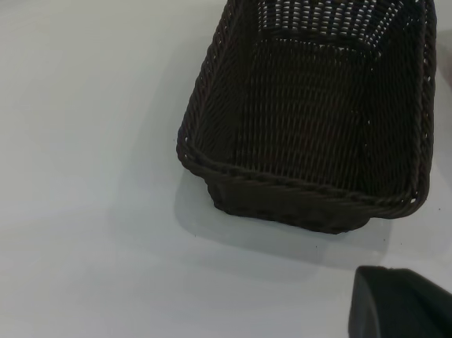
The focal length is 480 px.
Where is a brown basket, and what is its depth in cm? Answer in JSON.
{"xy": [306, 131], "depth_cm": 55.8}
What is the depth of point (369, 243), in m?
0.498
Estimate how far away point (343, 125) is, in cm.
56.2
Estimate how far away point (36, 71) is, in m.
0.621
